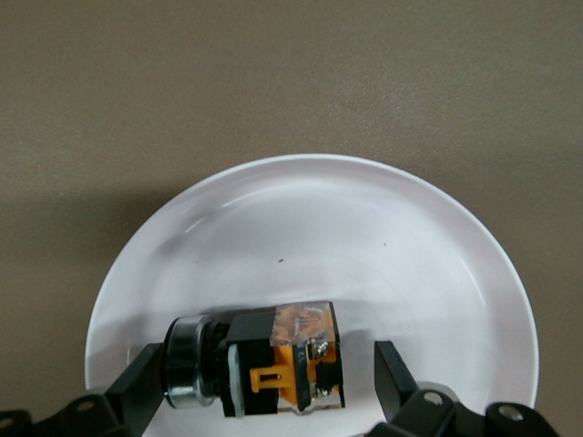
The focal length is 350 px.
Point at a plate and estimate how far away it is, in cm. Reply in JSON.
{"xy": [349, 231], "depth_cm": 15.1}
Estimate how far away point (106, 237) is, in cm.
15.6
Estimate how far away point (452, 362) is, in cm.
15.9
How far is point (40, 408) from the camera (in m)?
0.167
